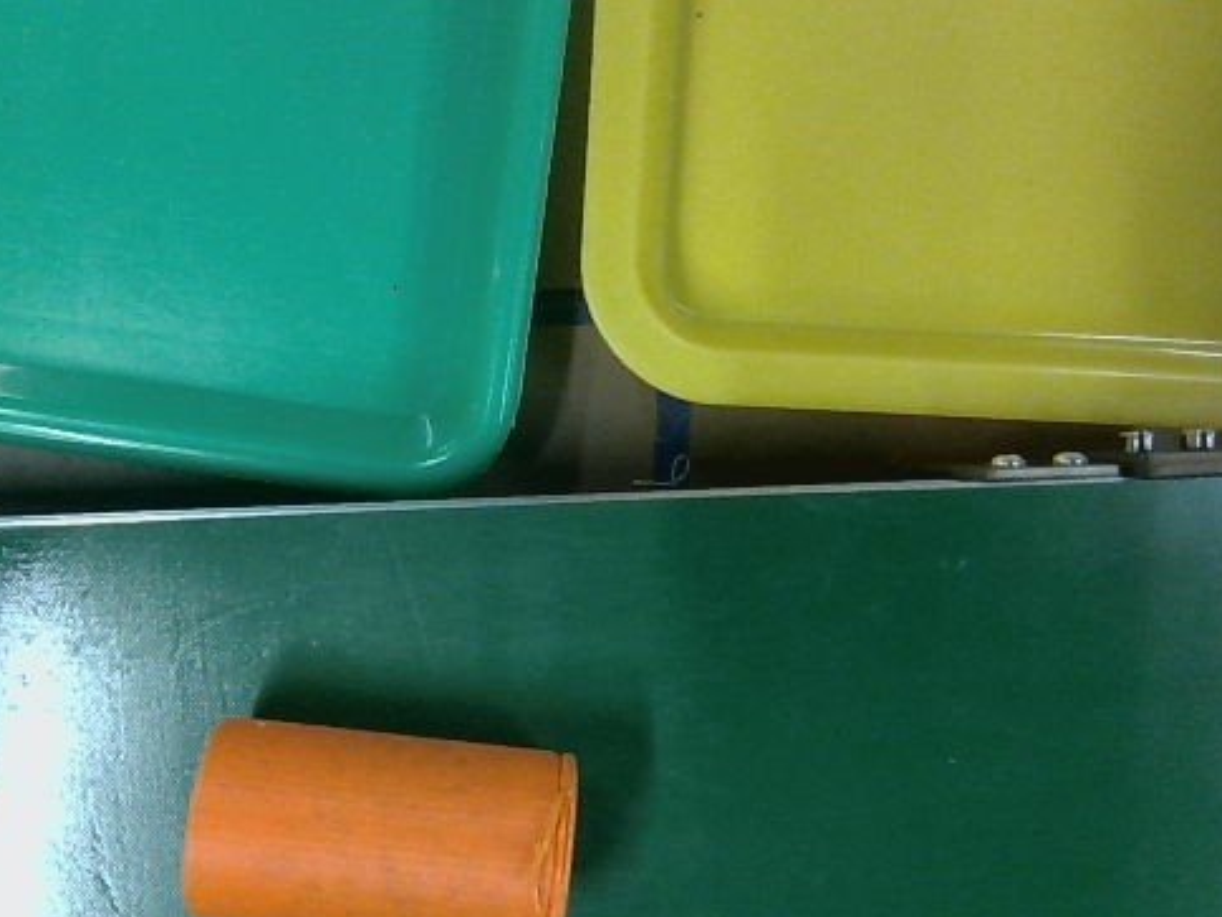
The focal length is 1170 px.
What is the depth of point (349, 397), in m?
0.33
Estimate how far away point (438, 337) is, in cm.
32.3
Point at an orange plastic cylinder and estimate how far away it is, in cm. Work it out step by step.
Position in the image: (324, 829)
Edge pixels: (191, 816), (572, 858)
Apparent span = √((572 − 191)² + (858 − 816)²) = 383 px
Physical span ≈ 8.2 cm
Depth = focal length × physical span / apparent span = 1170 × 8.2 / 383 = 25.0 cm
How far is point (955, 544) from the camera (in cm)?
27.0
